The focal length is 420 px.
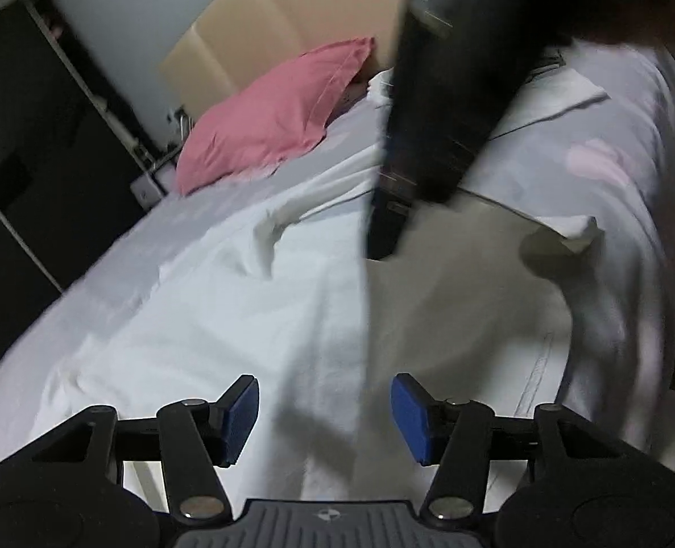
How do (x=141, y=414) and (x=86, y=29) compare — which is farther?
(x=86, y=29)

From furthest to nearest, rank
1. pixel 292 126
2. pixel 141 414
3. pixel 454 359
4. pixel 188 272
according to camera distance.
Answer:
pixel 292 126
pixel 188 272
pixel 141 414
pixel 454 359

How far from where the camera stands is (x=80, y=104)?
2127 mm

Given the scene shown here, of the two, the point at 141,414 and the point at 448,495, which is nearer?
the point at 448,495

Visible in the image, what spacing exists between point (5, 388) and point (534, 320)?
129.7 cm

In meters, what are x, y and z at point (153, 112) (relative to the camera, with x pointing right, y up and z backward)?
(-1.083, 0.967, -2.213)

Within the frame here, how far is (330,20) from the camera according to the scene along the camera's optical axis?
1.01 m

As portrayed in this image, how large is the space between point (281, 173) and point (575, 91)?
22.91 inches

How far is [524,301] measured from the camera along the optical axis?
0.704ft

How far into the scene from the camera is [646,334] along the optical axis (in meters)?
0.21

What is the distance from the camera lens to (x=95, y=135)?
220.9cm

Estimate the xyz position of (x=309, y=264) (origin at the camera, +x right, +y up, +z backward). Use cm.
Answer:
(-2.8, 0.9, -42.3)

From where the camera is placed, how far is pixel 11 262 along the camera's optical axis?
6.339ft

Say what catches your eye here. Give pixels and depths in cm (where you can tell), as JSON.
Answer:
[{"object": "bed", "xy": [119, 275]}, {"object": "pink pillow", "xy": [268, 113], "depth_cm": 93.1}]

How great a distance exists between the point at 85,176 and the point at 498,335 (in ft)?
8.62

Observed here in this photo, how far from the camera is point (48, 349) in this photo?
899 millimetres

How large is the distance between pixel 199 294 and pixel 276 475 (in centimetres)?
33.6

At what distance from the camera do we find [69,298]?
128.1 cm
